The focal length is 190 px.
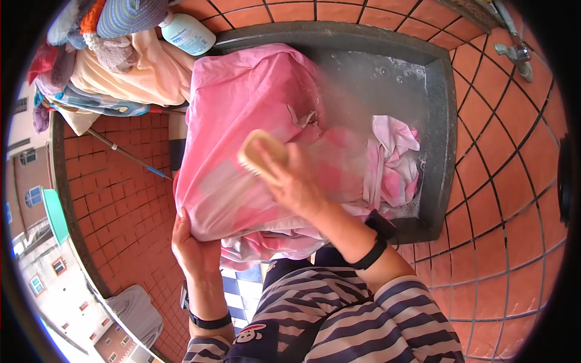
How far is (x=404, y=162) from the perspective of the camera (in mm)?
475

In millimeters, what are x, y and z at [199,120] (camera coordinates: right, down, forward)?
(-173, -118, 316)

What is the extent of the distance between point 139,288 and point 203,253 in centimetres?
113.2

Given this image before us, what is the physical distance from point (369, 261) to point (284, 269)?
36.7 centimetres

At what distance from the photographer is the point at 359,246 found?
0.286 metres

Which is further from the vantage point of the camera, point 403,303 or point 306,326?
point 306,326

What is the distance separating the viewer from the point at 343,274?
0.448 m

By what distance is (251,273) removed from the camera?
136.4cm

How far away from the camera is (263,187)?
1.064 ft

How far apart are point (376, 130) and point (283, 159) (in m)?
0.303

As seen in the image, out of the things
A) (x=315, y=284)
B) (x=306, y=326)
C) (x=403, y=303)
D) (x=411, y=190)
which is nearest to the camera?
(x=403, y=303)

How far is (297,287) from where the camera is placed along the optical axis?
0.373m

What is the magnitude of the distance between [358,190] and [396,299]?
0.304m

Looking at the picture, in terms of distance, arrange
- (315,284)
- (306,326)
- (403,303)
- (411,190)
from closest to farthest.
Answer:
(403,303), (306,326), (315,284), (411,190)

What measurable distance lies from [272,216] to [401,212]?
43.5 centimetres

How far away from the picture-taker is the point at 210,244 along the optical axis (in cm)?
26.8

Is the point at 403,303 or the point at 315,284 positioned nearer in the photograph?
the point at 403,303

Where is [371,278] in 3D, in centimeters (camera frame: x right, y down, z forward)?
(14.5, 17.0, 26.9)

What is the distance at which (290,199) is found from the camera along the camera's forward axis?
303mm

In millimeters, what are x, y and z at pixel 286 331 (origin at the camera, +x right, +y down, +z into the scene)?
(-3, 234, 218)

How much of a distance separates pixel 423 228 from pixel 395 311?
1.203 feet

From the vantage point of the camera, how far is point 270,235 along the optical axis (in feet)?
1.227

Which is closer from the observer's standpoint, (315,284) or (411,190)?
(315,284)
